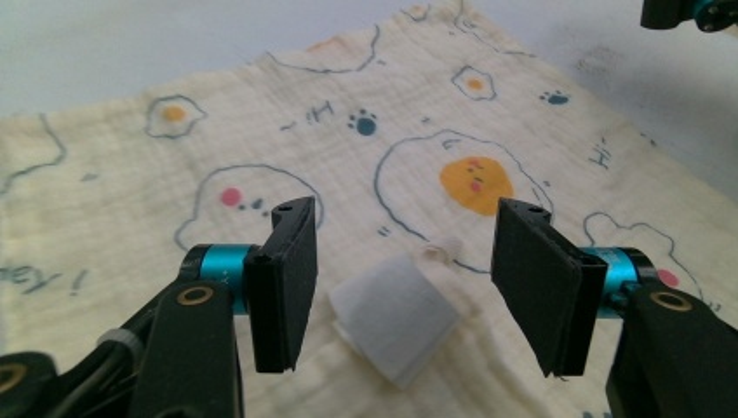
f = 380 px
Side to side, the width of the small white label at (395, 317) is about 3.8 cm.
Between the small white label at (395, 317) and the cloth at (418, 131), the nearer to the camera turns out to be the small white label.
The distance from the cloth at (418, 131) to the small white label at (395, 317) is 10.2 cm.
